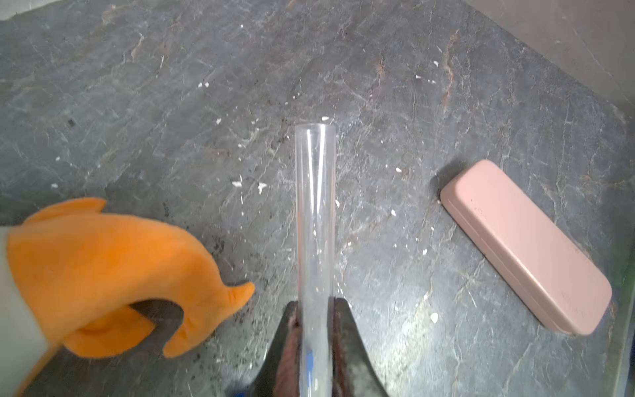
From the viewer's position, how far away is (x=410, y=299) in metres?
0.21

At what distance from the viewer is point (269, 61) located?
0.957 feet

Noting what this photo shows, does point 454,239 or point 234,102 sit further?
point 234,102

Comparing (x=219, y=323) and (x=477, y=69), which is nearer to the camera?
(x=219, y=323)

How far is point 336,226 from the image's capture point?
8.88 inches

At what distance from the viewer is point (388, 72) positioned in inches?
12.42

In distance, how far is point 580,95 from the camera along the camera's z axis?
0.36 metres

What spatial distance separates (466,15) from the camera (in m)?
0.40

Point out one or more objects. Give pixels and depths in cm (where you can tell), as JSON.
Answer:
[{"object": "orange shark", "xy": [103, 268], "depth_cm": 13.9}, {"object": "clear test tube", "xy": [315, 205]}]

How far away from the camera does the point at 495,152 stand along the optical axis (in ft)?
0.95

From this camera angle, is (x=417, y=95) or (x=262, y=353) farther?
(x=417, y=95)

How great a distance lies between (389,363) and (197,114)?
29.9 centimetres

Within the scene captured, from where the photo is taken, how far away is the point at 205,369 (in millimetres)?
172

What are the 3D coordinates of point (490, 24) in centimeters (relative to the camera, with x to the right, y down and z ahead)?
(31.0, -27.5, 39.6)

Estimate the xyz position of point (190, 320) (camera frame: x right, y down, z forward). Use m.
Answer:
(-0.095, 0.091, 0.165)

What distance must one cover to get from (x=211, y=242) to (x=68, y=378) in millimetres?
124

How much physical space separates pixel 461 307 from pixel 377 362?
0.10 meters

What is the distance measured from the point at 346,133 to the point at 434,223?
13.8cm
